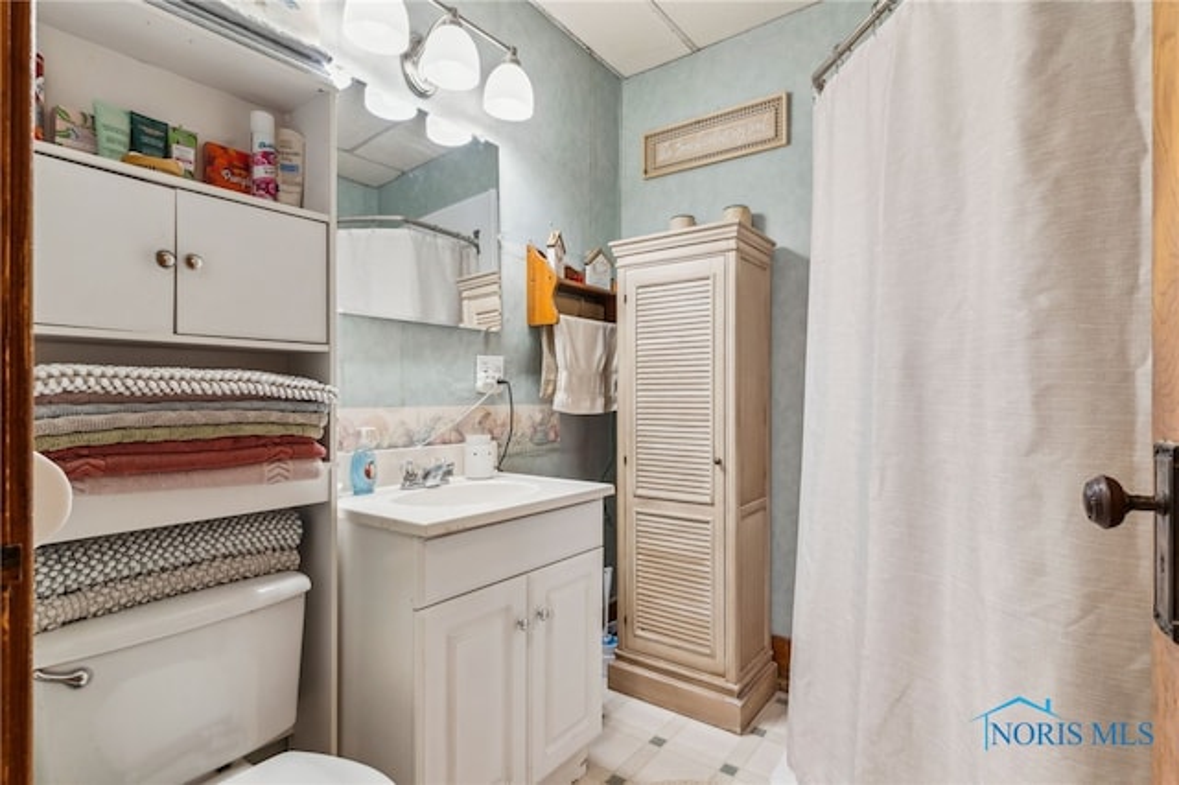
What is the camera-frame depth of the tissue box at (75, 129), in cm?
103.9
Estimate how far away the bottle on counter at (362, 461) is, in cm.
155.2
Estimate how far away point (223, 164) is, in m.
1.225
